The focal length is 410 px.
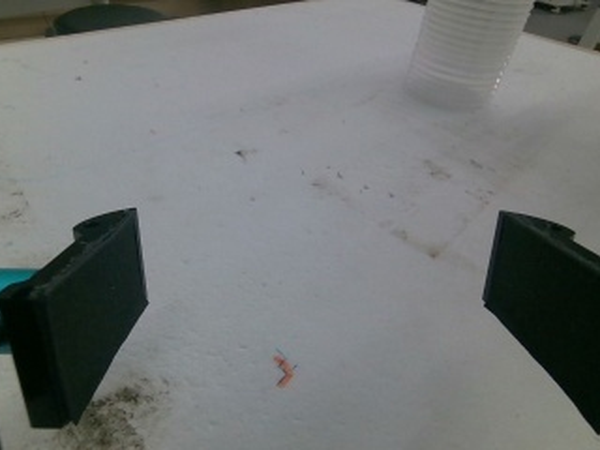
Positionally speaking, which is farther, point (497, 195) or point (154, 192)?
point (497, 195)

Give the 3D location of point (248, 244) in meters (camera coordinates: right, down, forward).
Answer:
(-0.023, 0.009, 0.178)

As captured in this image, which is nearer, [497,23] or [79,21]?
[497,23]

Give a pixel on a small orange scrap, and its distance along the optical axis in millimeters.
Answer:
[284, 370], 133 millimeters

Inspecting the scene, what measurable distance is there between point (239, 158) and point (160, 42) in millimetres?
225

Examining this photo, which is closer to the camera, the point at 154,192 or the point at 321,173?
the point at 154,192

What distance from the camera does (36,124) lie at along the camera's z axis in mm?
235

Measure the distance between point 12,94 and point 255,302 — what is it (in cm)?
23.7

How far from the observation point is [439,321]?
0.160 metres

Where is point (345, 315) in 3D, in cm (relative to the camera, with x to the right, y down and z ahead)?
(1.7, 3.4, 15.5)

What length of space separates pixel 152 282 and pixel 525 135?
0.296m

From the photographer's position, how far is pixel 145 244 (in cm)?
17.0

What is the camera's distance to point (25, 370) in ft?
0.187

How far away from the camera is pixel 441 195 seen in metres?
0.232

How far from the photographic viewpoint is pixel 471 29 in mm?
288

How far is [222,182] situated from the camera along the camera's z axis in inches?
8.37

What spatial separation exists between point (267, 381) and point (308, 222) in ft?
0.284

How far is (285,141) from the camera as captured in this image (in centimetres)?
25.7
